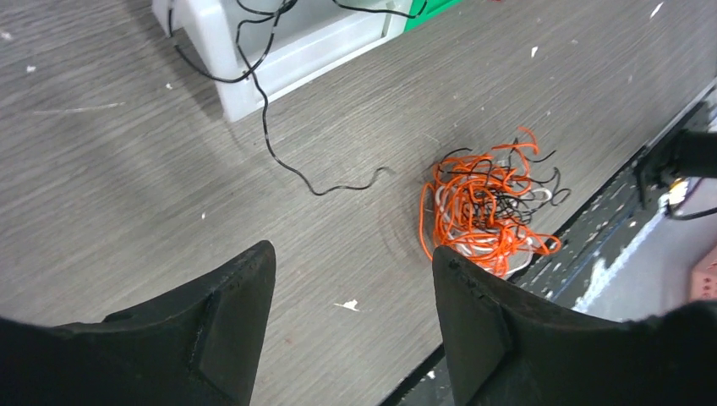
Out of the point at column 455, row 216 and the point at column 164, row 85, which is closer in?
The point at column 164, row 85.
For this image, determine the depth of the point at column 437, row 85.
Roughly 11.2 inches.
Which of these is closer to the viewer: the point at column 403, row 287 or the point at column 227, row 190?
The point at column 227, row 190.
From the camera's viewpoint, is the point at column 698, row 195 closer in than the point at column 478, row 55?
No.
